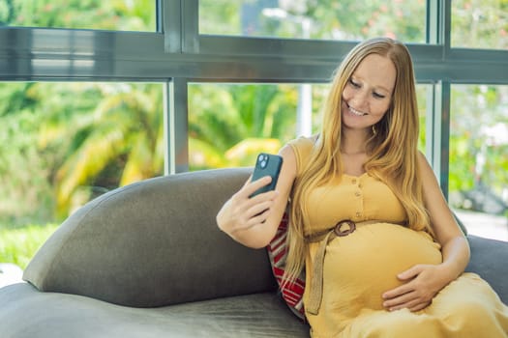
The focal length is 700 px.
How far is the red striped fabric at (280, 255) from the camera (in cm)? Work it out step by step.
Endpoints: (278, 227), (304, 319)
Actual size ≈ 28.0 cm
Size in the image = √((304 − 278)² + (319 − 227)²) = 96 px
Depth = focal length × actual size ÷ size in the image = 700 × 28.0 ÷ 96 = 204.2 cm
